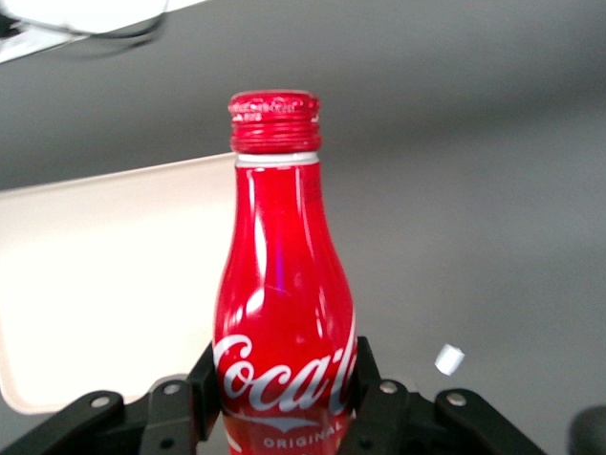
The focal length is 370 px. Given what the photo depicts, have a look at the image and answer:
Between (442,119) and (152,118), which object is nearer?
(442,119)

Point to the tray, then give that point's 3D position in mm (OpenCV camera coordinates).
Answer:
(104, 285), at (-229, 67, 425)

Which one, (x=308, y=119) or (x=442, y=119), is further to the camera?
(x=442, y=119)

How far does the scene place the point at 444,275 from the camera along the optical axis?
38.3cm

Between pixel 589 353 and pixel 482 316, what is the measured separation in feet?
0.376

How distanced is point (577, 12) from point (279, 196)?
417mm

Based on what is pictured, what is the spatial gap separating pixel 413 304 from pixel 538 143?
8.09 inches

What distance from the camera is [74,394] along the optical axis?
44.0 cm

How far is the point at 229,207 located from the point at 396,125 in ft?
0.641

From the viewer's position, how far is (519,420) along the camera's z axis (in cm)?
38.7

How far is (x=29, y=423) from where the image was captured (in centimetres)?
45.0

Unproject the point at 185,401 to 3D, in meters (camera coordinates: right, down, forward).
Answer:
(-0.032, 0.048, 0.102)

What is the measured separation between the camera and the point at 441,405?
3.84 inches

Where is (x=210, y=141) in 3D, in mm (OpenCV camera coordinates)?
(-99, -92, 398)

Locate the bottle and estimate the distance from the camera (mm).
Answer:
(284, 314), 102 mm

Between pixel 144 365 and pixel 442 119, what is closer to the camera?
pixel 442 119

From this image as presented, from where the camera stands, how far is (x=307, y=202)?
0.105 metres

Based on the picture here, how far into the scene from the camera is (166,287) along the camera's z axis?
1.368 ft

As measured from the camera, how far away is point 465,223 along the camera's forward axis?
377mm
